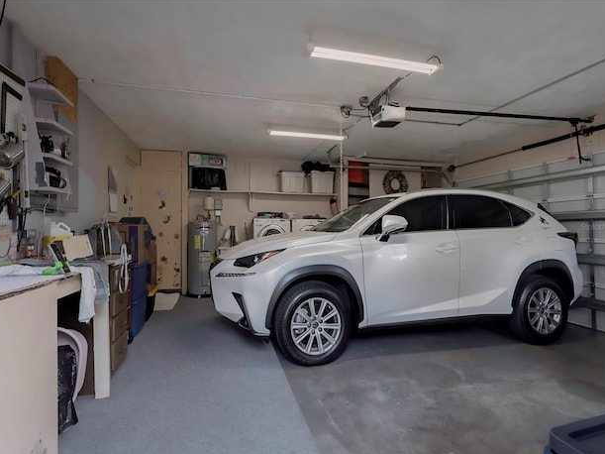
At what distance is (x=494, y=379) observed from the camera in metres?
2.47

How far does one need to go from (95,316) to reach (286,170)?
5.01 metres

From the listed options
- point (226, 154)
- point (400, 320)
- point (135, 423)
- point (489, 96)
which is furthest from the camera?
point (226, 154)

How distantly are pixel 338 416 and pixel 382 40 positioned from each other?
2772mm

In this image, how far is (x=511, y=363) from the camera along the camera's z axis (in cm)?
278

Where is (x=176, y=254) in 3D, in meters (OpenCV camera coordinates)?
(-2.47, 0.53, 5.98)

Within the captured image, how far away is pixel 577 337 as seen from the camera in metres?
3.60

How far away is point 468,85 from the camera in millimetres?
3274

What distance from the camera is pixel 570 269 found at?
330 cm

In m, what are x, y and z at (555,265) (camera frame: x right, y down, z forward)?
(2.67, 0.40, 3.23)

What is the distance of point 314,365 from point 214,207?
14.0ft

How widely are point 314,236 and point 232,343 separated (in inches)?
57.9

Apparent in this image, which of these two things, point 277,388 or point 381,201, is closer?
point 277,388

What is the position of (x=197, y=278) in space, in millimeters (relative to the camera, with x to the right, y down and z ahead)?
(-1950, 947, 5668)

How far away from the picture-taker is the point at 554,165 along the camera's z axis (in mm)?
4469

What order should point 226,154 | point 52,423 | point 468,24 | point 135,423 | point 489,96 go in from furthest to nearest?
point 226,154 > point 489,96 > point 468,24 > point 135,423 > point 52,423

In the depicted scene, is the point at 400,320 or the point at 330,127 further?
the point at 330,127

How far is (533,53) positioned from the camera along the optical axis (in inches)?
104

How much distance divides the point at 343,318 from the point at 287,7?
8.04 feet

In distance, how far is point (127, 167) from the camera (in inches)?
199

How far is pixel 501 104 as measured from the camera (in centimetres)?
377

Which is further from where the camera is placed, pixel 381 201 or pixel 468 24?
pixel 381 201

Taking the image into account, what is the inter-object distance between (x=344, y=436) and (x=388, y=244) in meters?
1.60
